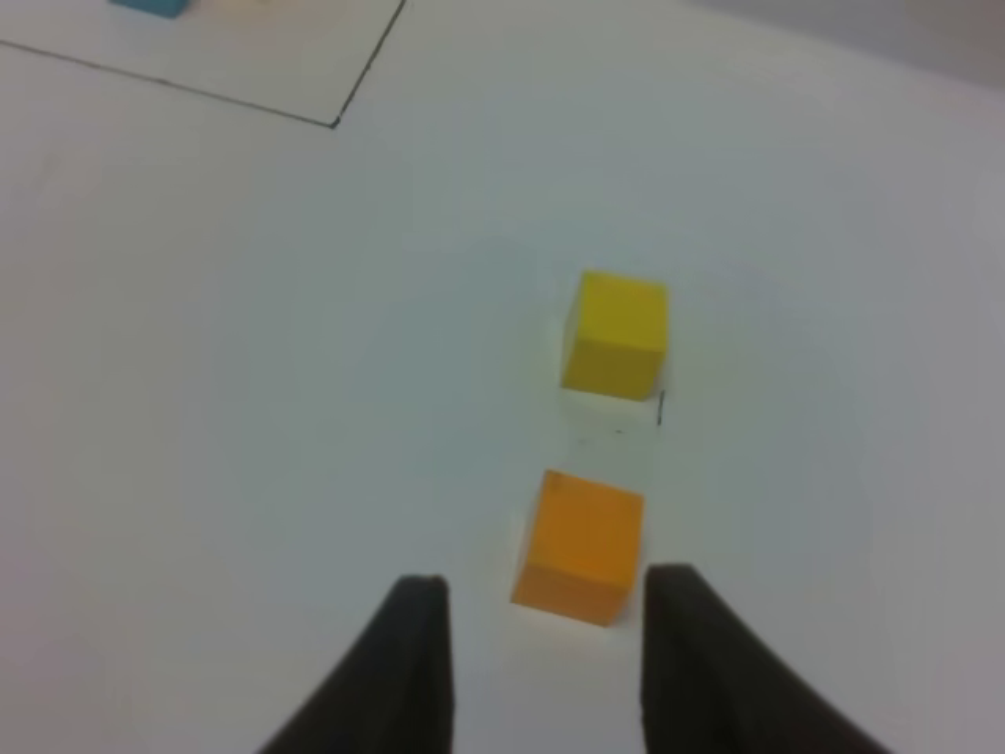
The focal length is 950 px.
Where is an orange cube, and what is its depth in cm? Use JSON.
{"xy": [580, 545], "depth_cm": 35.5}
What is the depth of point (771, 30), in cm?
66.9
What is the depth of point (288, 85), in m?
0.543
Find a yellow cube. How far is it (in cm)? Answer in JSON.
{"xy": [614, 332], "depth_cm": 41.8}
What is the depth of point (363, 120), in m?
0.538
